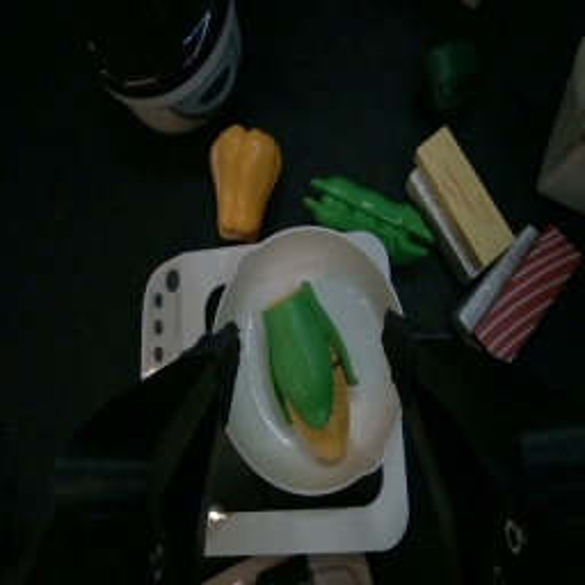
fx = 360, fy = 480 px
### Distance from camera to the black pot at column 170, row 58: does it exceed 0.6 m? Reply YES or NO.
NO

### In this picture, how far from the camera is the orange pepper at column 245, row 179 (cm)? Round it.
28 cm

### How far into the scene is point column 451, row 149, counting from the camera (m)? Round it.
0.27 m

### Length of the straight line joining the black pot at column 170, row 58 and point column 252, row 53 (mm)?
109 mm

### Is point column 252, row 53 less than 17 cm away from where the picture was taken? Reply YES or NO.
NO

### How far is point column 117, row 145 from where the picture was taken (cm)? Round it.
34 cm

